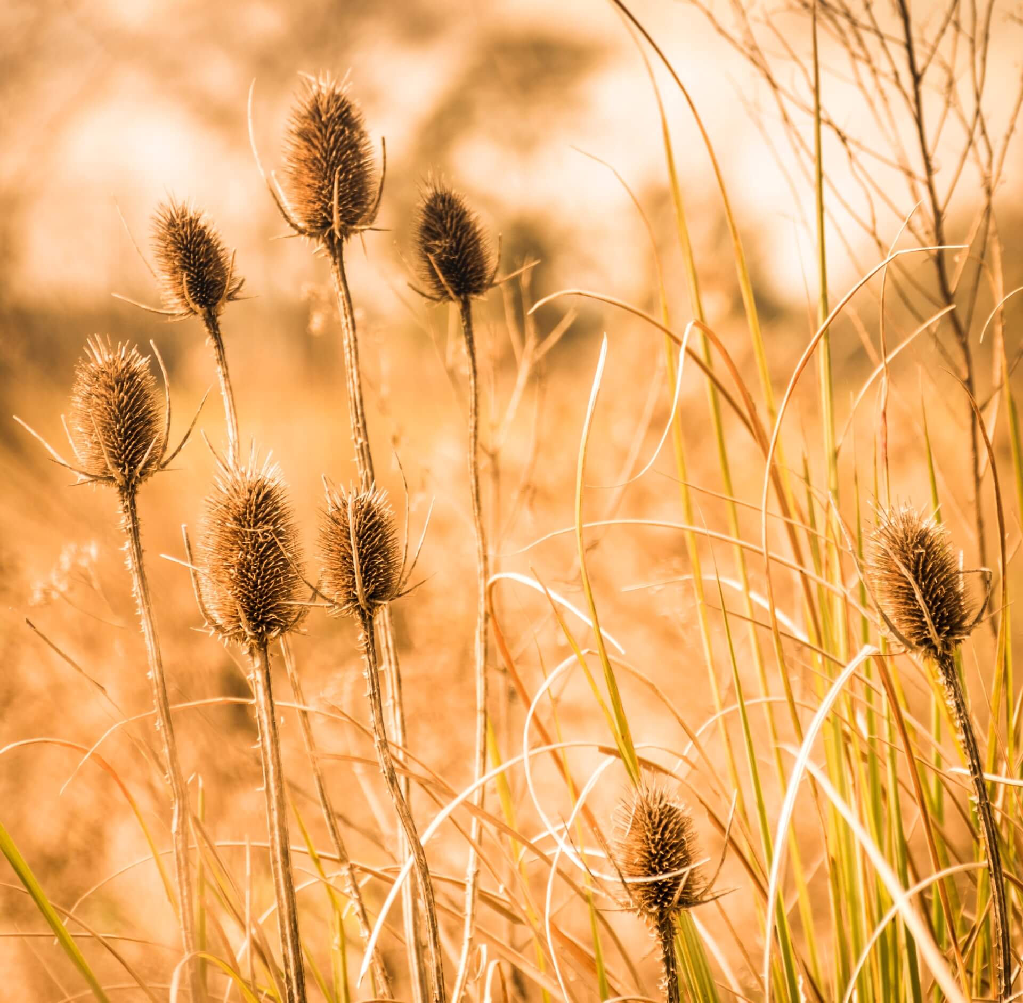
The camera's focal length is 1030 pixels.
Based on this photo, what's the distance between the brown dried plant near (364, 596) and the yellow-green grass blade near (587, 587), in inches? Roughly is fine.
approx. 4 in
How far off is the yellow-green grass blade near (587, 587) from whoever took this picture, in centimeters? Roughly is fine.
approx. 46 cm
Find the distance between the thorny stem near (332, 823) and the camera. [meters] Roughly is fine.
approx. 0.50 m
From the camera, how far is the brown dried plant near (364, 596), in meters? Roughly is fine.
approx. 0.41 m
